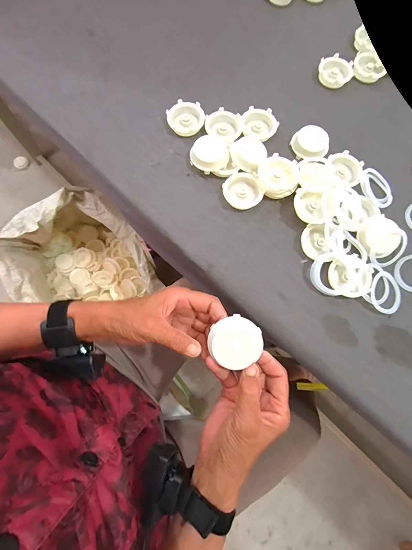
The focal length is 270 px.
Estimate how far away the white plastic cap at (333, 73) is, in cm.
47.9
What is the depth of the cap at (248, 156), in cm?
41.1
